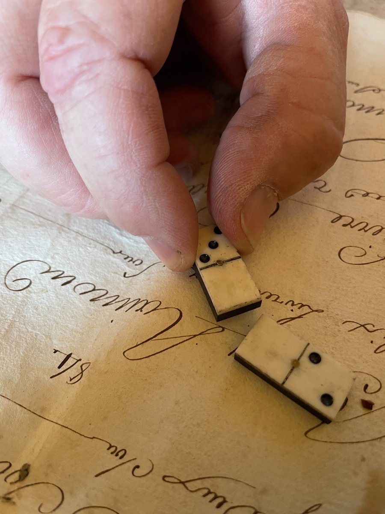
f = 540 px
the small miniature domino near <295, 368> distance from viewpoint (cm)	10.4
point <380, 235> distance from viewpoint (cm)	12.5
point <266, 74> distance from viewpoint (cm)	11.3
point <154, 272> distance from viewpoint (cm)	12.2
